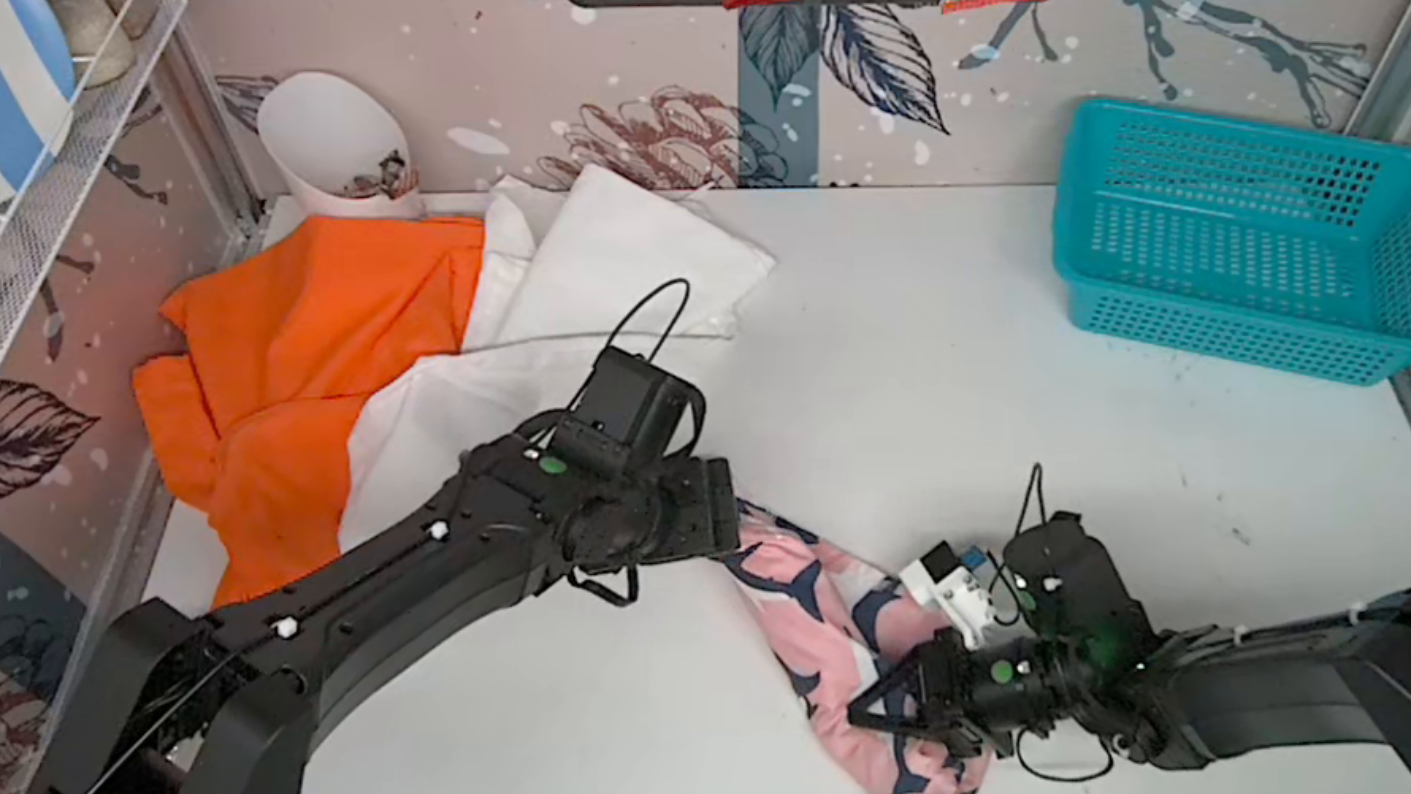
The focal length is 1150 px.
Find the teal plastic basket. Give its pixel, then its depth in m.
(1319, 259), 1.174 m
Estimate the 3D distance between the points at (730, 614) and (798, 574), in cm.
7.9
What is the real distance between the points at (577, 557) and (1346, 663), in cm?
38.1
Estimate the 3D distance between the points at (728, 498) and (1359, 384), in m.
0.633
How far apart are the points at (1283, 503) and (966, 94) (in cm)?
50.2
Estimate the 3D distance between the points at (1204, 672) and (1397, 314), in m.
0.599
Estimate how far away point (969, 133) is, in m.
1.239
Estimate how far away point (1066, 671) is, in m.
0.745
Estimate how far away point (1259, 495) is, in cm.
100.7
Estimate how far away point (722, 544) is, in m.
0.799
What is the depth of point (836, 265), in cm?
116.6
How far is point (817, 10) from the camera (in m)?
1.142
